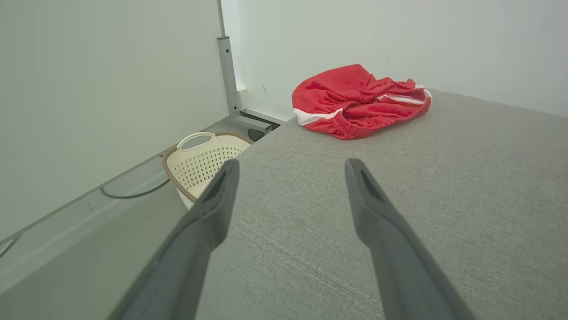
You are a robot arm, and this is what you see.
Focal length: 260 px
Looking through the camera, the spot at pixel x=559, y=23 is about 48 centimetres away.
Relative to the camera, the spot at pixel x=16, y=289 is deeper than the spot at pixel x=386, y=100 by 14 centimetres.
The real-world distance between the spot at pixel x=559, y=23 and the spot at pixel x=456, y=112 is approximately 35 centimetres.
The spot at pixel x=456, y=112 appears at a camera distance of 41 centimetres.
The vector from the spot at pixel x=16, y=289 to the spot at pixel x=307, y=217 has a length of 71 centimetres.
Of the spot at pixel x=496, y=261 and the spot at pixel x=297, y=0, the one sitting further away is the spot at pixel x=297, y=0.
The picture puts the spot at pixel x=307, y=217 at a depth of 27 centimetres.
